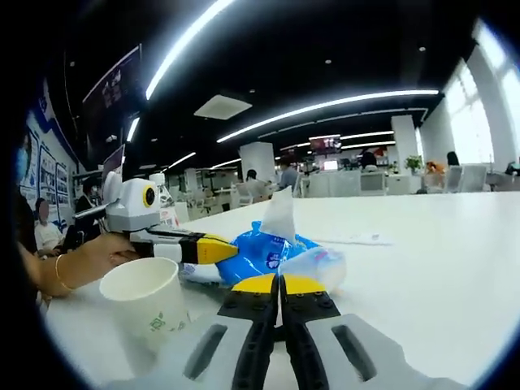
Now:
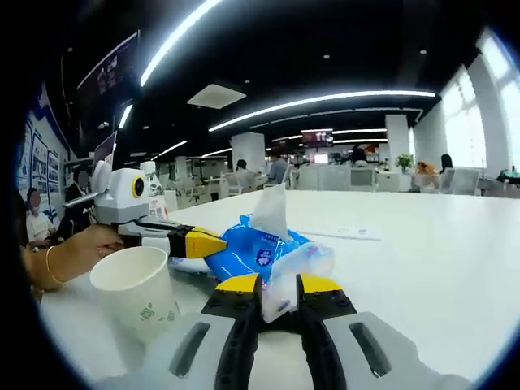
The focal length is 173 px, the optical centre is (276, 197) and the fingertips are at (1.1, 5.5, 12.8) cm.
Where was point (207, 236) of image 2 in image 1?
[219, 242]
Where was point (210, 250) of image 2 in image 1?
[222, 256]
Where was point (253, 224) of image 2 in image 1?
[263, 228]
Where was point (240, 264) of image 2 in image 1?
[251, 269]
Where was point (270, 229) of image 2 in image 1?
[279, 232]
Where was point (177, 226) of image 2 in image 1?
[188, 233]
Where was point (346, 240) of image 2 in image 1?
[358, 246]
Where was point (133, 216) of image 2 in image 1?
[145, 224]
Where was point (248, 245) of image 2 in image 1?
[258, 250]
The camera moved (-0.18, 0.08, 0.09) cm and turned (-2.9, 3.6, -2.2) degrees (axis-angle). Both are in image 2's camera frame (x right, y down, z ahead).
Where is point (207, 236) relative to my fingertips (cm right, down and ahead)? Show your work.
Match in image 1: (219, 242)
Lens distortion: small
Without the rotation = (219, 242) rotated by (2.9, -3.6, 2.2) degrees = (206, 231)
Shift in y = 231 - 236 = -5 px, too small to triangulate
Depth by eye: about 17.8 cm
Right of the camera: about -7.6 cm
Down from the camera: about 4.2 cm
From the fingertips = (right, down, depth) - fingertips = (-7.6, 4.2, 17.8) - (1.1, 5.5, 12.8) = (-8.7, -1.3, 5.0) cm
Between the fingers? no
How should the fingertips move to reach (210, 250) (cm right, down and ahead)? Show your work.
Match in image 1: (222, 256)
Lens distortion: small
Without the rotation = (222, 256) rotated by (2.9, -3.6, 2.2) degrees = (209, 245)
Shift in y = 245 - 250 = -5 px, too small to triangulate
Depth by eye: about 17.4 cm
Right of the camera: about -7.2 cm
Down from the camera: about 5.8 cm
From the fingertips = (right, down, depth) - fingertips = (-7.2, 5.8, 17.4) - (1.1, 5.5, 12.8) = (-8.3, 0.3, 4.6) cm
Between the fingers? no
